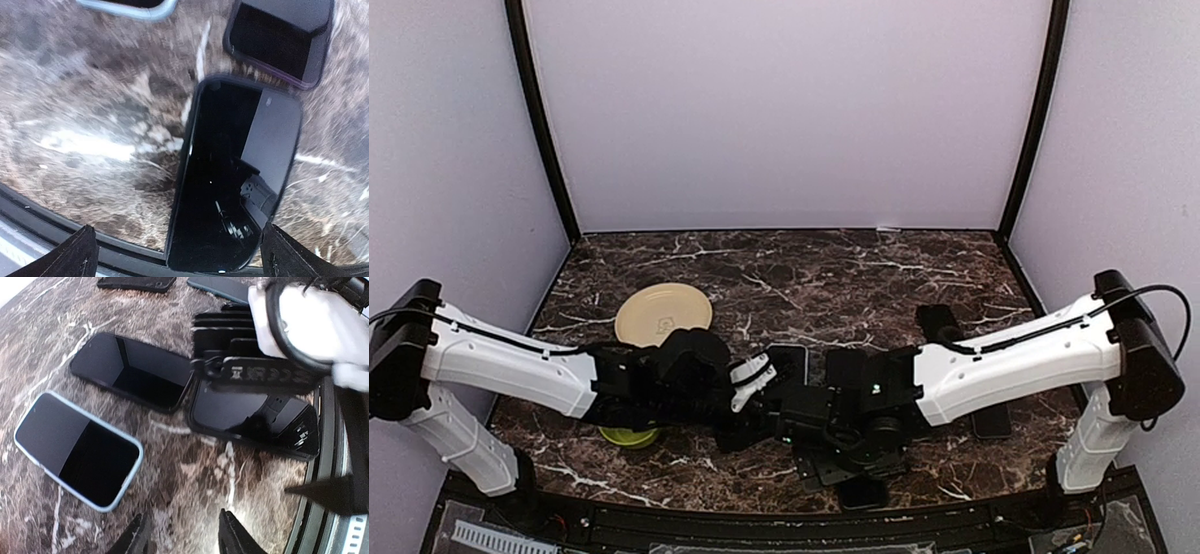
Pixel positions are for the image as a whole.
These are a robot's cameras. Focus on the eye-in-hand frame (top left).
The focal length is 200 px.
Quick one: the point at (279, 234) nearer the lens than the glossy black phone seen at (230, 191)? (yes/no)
yes

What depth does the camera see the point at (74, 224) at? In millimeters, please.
147 millimeters

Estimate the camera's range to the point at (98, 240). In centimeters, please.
15.1 centimeters

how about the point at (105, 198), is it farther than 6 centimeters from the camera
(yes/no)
yes

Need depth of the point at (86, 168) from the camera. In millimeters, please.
136 millimeters

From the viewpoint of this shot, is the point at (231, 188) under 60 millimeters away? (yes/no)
no

